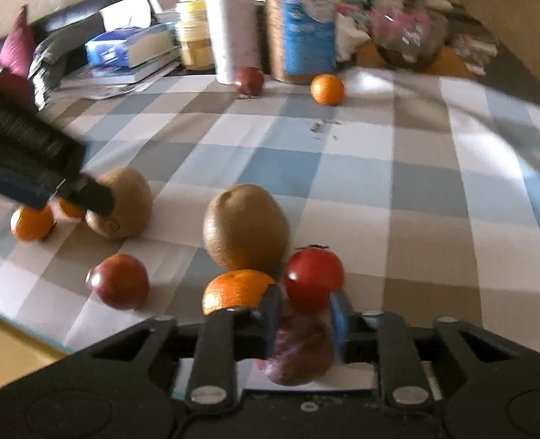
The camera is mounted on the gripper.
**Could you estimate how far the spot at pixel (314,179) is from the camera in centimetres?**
28.0 cm

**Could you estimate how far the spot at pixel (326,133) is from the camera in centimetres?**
33.1 cm

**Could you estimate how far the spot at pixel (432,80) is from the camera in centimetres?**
38.2 cm

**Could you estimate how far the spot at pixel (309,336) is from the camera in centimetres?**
15.0 cm

